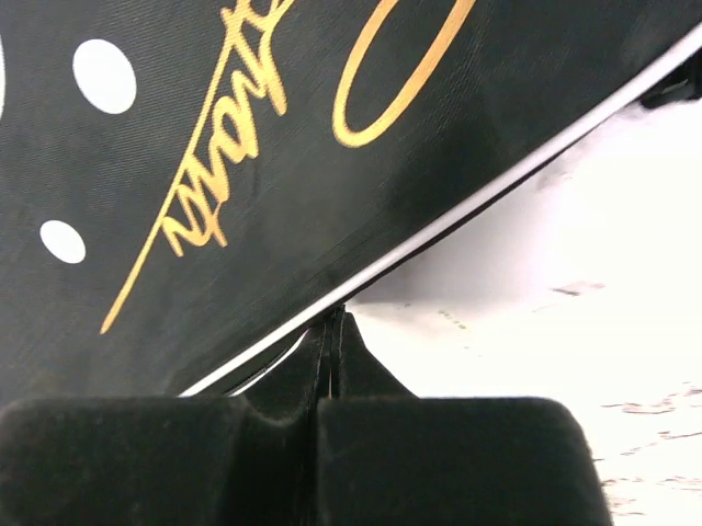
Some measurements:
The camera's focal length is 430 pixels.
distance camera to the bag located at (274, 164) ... 5.4 inches
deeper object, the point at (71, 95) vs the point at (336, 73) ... the point at (71, 95)
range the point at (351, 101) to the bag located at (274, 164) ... 1.3 inches
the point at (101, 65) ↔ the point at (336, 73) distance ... 3.2 inches
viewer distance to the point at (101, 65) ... 5.5 inches
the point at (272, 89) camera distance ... 5.0 inches
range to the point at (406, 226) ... 5.2 inches
